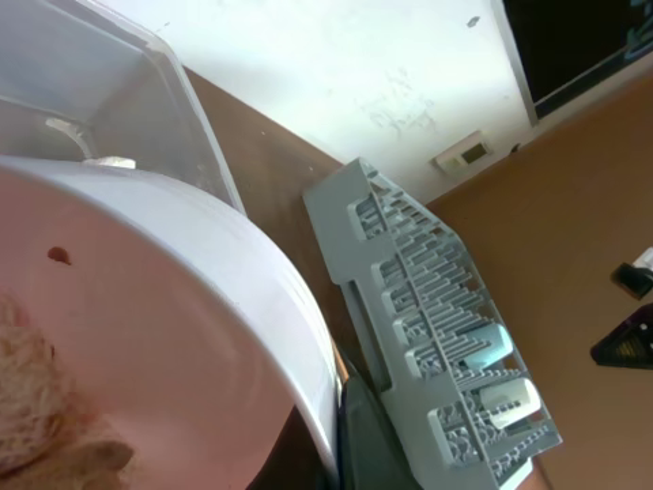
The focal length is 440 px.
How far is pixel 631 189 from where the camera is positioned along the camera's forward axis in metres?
0.971

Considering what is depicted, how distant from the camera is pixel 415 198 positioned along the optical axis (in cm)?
113.4

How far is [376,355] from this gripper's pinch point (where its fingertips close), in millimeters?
464

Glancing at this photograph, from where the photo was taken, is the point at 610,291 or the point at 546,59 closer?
the point at 546,59

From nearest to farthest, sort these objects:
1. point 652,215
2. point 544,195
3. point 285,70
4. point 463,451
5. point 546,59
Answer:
1. point 463,451
2. point 285,70
3. point 546,59
4. point 652,215
5. point 544,195

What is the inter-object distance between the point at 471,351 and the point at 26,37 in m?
0.752

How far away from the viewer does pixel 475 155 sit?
41.25 inches

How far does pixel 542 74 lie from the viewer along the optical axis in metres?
0.874

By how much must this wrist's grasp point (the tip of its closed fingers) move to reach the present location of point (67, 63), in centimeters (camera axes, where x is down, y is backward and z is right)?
(-16.1, -21.6, -18.3)

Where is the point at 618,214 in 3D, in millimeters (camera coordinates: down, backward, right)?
(-69, -975, 660)

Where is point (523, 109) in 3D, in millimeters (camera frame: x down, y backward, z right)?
(-295, -949, 429)

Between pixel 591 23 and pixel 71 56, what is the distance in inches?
34.05

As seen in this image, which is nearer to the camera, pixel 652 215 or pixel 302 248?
pixel 302 248

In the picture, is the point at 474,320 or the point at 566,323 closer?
the point at 474,320

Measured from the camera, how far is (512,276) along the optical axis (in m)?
1.064

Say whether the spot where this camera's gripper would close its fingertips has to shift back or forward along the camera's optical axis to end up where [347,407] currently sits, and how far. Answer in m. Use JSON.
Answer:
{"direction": "back", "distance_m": 0.018}

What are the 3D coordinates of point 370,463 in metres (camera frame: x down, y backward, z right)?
(0.030, -0.060, 0.006)

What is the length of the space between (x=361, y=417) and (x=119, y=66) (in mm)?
340

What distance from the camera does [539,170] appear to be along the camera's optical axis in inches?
42.11

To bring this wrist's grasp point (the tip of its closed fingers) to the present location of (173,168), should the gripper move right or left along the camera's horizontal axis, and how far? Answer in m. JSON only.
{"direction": "left", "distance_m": 0.113}

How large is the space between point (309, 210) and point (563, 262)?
696 millimetres

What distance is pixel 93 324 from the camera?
5.01 inches

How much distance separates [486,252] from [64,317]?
1.085 meters

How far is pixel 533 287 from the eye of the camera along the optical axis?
3.400 ft

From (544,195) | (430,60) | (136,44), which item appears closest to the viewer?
(136,44)

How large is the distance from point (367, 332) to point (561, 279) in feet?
2.193

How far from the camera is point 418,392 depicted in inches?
19.70
